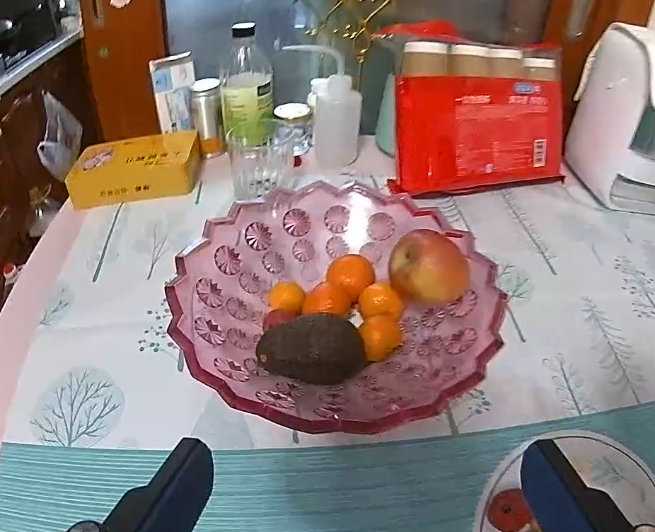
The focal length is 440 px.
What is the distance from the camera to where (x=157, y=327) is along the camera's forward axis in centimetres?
39.4

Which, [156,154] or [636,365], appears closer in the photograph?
[636,365]

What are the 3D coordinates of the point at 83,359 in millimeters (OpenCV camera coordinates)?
(-236, 81, 364)

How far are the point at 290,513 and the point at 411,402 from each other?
4.69 inches

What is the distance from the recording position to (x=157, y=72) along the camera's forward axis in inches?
22.66

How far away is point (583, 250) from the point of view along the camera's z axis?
1.663 ft

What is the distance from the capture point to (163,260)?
464 mm

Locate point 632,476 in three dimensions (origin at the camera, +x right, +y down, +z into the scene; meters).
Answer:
(0.269, 0.178, 0.282)

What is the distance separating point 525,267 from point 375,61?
0.39m

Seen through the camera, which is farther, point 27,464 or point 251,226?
point 251,226

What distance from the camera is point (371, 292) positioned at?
1.245 feet

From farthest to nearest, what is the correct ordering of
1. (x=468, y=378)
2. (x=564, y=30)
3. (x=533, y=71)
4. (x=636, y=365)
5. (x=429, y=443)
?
(x=564, y=30), (x=533, y=71), (x=636, y=365), (x=429, y=443), (x=468, y=378)

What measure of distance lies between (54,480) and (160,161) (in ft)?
1.31

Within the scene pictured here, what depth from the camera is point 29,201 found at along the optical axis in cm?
138.0

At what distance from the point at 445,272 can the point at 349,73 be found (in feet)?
1.48

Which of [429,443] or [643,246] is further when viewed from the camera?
[643,246]

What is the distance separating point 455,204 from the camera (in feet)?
1.82

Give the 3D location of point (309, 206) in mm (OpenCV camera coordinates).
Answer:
(-19, -61, 448)

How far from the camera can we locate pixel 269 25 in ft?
1.97

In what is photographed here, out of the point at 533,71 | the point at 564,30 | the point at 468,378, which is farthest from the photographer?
the point at 564,30

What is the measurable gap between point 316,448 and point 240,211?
23.4 centimetres

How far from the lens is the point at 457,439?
1.044 feet

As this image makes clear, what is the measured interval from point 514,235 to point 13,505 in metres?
0.61
